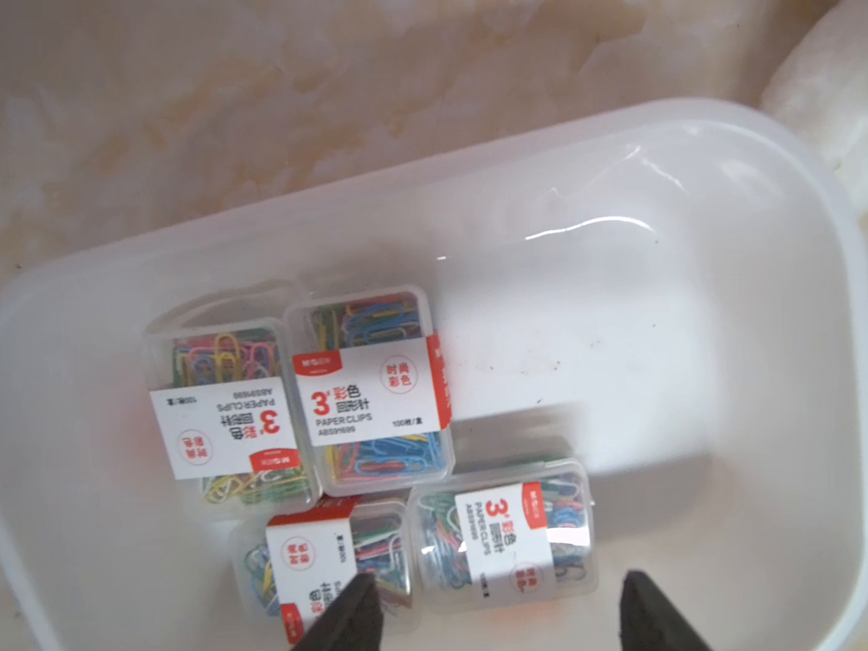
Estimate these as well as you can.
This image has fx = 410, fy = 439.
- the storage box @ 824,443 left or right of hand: right
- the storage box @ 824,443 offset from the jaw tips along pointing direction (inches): 1.6
